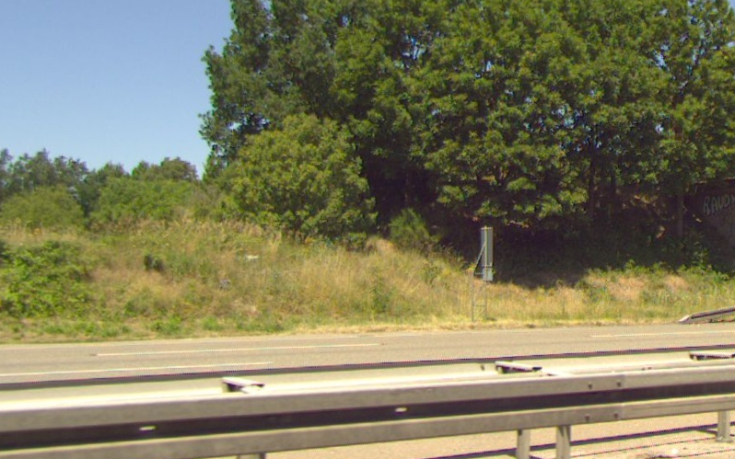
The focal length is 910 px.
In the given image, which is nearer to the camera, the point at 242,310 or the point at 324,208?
the point at 242,310

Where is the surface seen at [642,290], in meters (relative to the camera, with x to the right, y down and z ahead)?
(11.79, 2.51, 37.65)

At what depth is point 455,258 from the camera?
37.8m

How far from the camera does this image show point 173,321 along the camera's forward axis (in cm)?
2565

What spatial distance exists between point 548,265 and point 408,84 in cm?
948

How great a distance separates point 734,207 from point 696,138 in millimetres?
6685

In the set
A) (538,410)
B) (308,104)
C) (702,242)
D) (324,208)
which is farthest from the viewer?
(308,104)

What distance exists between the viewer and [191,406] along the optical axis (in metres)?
4.63

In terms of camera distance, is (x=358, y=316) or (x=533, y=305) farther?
(x=533, y=305)

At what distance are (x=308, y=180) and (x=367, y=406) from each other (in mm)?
32333

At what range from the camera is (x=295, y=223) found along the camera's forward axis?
38173 millimetres

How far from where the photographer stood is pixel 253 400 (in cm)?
473

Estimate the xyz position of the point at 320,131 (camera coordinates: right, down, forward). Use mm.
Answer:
(-1951, -4130, 40437)

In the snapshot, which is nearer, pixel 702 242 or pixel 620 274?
pixel 620 274

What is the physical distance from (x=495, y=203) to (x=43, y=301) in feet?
57.1

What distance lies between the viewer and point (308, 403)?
497cm

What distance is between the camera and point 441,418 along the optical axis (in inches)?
201

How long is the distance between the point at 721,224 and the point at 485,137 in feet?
55.6

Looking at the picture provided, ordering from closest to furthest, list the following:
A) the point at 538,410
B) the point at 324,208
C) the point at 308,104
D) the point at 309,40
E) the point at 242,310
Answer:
the point at 538,410
the point at 242,310
the point at 324,208
the point at 309,40
the point at 308,104

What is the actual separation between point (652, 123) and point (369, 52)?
14.9 m

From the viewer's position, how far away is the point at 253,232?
3121cm

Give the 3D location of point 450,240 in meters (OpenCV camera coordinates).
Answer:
(3.59, 0.46, 38.69)

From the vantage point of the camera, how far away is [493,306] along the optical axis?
103ft
